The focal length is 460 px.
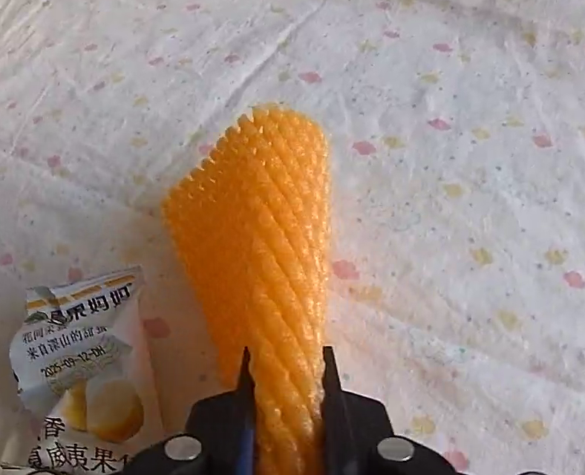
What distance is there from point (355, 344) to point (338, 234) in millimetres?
44

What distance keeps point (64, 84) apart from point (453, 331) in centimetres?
26.6

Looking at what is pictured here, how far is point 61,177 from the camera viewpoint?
21.5 cm

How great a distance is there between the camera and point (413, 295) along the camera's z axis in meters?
0.157

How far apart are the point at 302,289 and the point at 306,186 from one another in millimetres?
35

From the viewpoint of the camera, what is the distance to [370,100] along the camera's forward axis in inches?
8.20

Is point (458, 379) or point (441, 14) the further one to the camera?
point (441, 14)

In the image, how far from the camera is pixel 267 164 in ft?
0.461

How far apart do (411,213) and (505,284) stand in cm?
4.6

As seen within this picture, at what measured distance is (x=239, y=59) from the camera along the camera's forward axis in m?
0.238

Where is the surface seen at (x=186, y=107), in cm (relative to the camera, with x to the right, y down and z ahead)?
(-5.4, -6.7, 22.4)

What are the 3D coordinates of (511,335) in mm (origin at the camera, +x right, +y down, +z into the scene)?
(77, 34, 144)

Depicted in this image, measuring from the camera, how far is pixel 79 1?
315 millimetres

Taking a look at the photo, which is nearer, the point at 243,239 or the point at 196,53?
the point at 243,239

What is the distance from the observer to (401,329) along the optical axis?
15.2cm

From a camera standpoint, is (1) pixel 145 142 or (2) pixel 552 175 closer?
(2) pixel 552 175

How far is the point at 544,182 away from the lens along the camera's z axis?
173 mm

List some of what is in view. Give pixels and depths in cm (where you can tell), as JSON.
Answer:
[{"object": "tabletop", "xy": [551, 121], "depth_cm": 18.8}, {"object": "orange foam fruit net", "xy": [269, 240]}, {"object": "torn snack wrapper", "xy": [83, 358], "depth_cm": 13.9}]
